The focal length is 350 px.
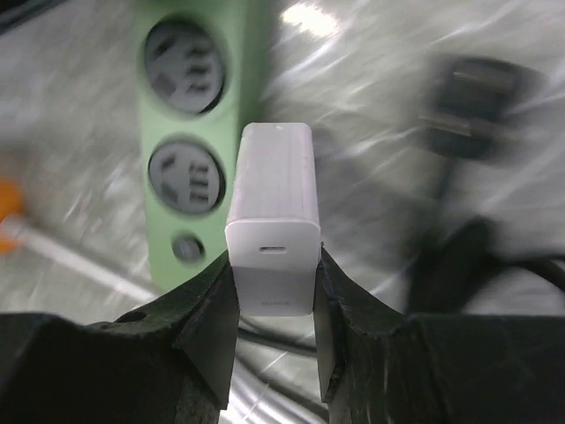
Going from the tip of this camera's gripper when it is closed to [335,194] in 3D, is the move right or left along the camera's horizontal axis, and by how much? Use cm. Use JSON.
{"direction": "right", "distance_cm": 2.8}

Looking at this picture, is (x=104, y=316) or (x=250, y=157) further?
(x=104, y=316)

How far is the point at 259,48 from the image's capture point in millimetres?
142

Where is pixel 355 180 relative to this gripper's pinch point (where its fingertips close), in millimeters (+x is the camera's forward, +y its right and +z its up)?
(14, 36, 32)

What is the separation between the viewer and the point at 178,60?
0.132 metres

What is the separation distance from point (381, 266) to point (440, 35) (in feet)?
0.347

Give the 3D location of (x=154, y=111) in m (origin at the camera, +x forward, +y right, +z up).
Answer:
(0.143, -0.056, 0.041)

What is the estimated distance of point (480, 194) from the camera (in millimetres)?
151

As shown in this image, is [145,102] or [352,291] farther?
[145,102]

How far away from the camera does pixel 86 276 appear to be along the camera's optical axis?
0.233 meters

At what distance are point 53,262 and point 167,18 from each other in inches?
7.55

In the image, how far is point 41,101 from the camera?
189mm

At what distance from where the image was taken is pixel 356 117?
0.152 metres

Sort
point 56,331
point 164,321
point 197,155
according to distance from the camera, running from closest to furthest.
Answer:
1. point 56,331
2. point 164,321
3. point 197,155

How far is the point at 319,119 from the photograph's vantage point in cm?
15.7

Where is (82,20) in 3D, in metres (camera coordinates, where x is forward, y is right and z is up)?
(0.166, -0.100, 0.092)

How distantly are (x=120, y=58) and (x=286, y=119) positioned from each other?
8.8cm

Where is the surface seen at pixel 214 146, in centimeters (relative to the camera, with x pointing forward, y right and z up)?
(14.3, -3.1, 2.6)

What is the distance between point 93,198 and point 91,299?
3.14 inches

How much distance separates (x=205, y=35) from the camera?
0.414 feet

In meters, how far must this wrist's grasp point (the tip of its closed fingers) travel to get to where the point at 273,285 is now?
0.028

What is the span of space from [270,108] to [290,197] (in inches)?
2.64

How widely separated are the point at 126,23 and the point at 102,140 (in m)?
0.062

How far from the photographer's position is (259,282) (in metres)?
0.121

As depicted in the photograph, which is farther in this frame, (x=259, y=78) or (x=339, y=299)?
(x=259, y=78)

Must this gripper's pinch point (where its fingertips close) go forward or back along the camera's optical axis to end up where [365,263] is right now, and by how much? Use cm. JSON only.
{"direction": "forward", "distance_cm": 2.8}

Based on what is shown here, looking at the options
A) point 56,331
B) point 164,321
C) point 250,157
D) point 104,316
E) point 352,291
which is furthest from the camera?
point 104,316
